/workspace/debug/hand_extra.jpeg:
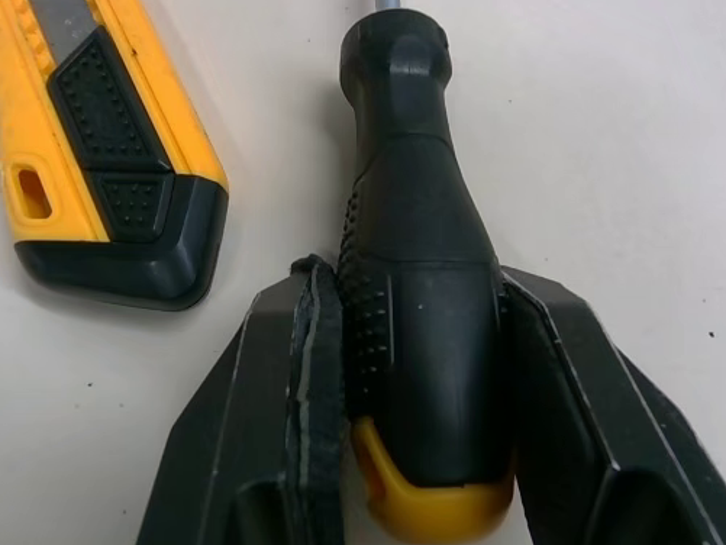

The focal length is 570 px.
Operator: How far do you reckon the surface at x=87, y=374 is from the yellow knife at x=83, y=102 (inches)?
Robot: The distance is about 1.9 inches.
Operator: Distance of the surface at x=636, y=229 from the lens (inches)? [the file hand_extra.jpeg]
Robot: About 4.5 inches.
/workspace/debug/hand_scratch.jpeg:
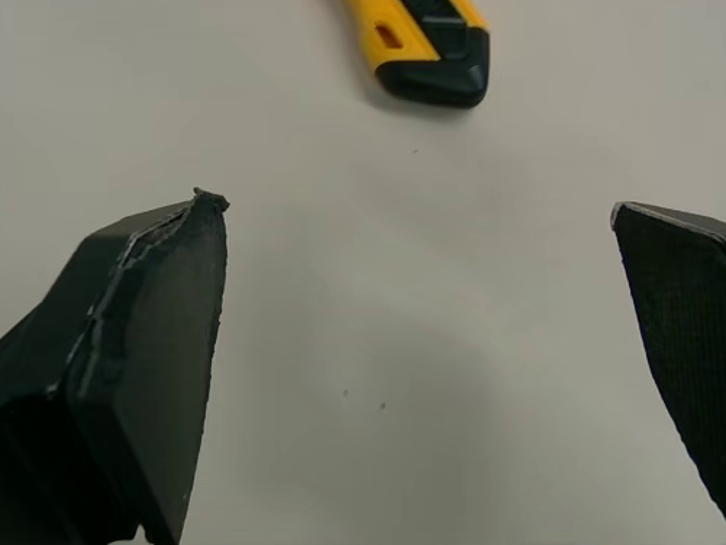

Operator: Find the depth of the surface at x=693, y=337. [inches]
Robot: The depth is 2.9 inches.
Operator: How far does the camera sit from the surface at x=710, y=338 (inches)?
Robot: Roughly 2.7 inches from the viewpoint.
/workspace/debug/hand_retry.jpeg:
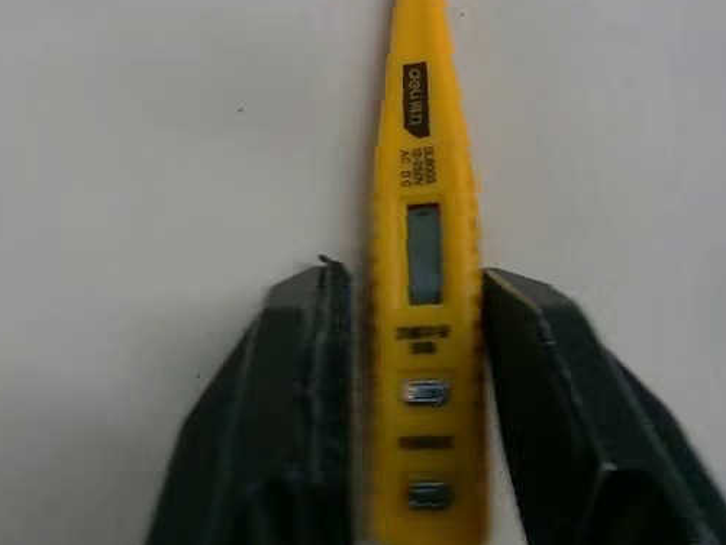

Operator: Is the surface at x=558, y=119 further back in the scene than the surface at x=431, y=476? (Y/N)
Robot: Y
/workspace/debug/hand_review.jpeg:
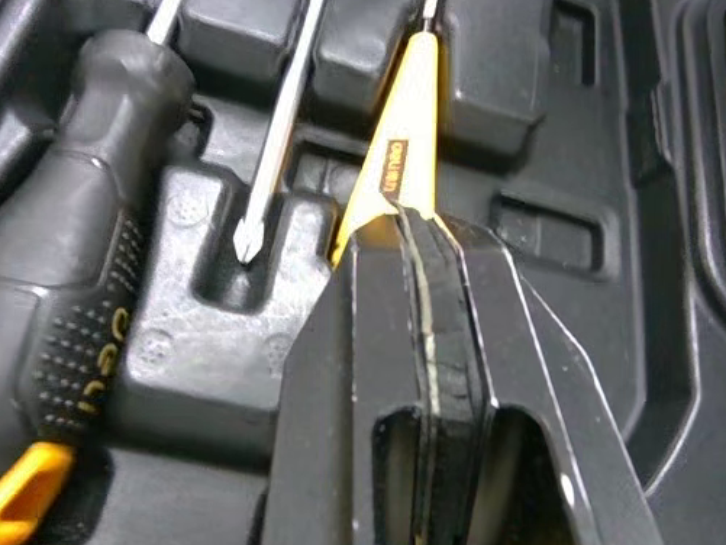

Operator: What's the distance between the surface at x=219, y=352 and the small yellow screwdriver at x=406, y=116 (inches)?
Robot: That's roughly 2.2 inches.
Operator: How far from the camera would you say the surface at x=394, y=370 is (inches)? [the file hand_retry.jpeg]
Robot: It's roughly 3.5 inches from the lens.
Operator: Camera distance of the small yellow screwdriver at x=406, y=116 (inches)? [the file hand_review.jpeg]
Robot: I'd say 4.3 inches.
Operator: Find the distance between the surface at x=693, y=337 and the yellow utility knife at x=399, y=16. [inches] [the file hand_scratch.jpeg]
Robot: Looks like 4.4 inches.
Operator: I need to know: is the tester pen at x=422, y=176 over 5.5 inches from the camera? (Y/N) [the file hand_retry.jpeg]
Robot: N
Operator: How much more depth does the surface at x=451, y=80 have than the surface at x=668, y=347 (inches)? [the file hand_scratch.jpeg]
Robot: About 2.6 inches.
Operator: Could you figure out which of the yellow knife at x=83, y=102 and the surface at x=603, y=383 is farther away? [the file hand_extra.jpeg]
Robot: The farther one is the yellow knife at x=83, y=102.
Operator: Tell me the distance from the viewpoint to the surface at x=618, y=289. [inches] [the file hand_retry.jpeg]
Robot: That's 3.8 inches.
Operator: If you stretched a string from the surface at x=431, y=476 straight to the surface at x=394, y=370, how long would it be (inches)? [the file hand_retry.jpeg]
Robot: Looks like 0.7 inches.
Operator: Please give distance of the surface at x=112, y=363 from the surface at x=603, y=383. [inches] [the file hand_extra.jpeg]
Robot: Best guess: 3.1 inches.
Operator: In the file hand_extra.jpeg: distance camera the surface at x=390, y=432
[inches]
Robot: I'd say 3.0 inches.
